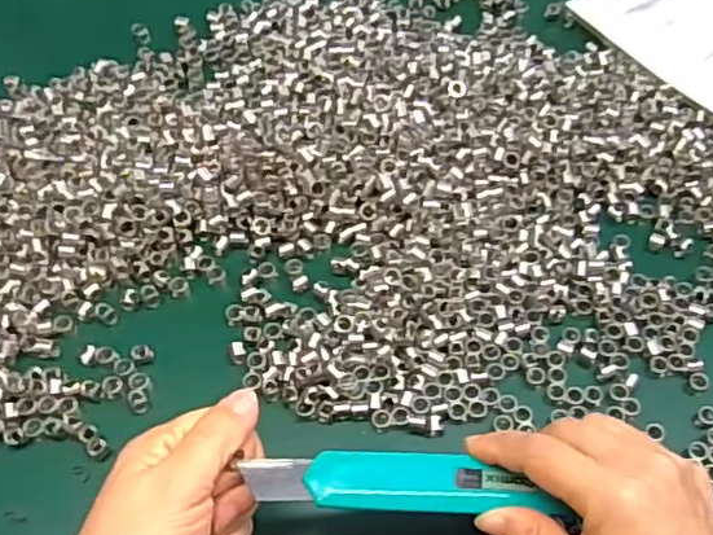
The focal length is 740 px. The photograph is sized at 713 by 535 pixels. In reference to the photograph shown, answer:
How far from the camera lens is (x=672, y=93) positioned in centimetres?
49.1

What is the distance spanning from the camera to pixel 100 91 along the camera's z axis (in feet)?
1.74

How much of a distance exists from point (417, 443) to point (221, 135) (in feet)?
0.77

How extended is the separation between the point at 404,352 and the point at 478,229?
0.09 m

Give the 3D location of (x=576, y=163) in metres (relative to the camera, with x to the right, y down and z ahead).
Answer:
(0.138, -0.064, 0.459)

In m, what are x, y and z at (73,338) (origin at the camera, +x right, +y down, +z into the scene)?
(-0.154, 0.042, 0.433)

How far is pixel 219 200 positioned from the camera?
18.26 inches

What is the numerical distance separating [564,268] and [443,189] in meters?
0.09

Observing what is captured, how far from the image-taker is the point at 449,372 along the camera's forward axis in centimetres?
39.1

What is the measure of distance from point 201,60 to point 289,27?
0.07m

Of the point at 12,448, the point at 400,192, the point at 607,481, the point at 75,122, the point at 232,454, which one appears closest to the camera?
the point at 607,481

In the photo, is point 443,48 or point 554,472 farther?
point 443,48

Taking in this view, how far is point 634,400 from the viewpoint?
0.37 m

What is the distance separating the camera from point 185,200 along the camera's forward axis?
1.517 ft

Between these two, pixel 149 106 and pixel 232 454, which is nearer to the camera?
pixel 232 454

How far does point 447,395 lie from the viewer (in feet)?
1.26

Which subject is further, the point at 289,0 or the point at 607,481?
the point at 289,0

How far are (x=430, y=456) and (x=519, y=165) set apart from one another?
219 millimetres

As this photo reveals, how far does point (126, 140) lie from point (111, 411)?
6.87 inches

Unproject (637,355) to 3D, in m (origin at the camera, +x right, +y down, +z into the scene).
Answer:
(0.156, 0.048, 0.390)

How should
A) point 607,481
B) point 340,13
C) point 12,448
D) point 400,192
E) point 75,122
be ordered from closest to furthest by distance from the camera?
point 607,481 → point 12,448 → point 400,192 → point 75,122 → point 340,13

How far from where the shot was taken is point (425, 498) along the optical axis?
299mm

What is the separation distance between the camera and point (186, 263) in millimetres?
452
